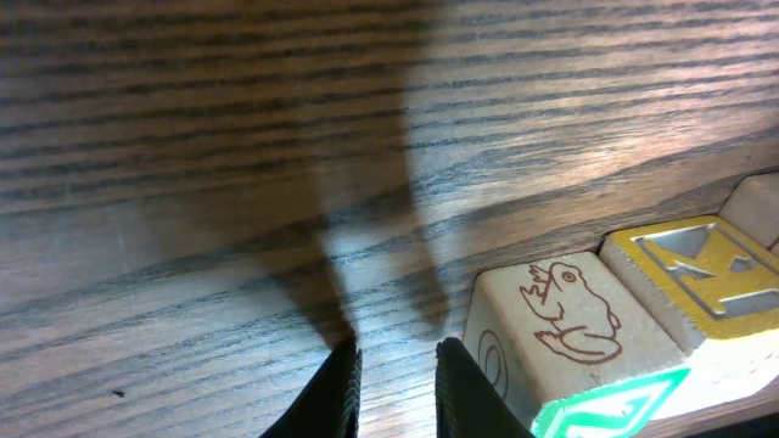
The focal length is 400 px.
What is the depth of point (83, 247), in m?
0.063
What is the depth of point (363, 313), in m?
0.089
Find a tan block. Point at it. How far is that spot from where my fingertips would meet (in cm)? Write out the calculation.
Where the fingertips would meet: at (386, 359), depth ≈ 9.5 cm
Tan block: at (694, 268), depth ≈ 8.1 cm
Forward = object depth − fingertip depth = 8.1 − 9.5 = -1.4 cm
Right of the fingertips ≈ 6.4 cm
Down from the fingertips ≈ -2.4 cm
Straight-line distance = √(forward² + right² + down²) = √((-1.4)² + 6.4² + (-2.4)²) = 7.0 cm
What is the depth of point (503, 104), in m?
0.063
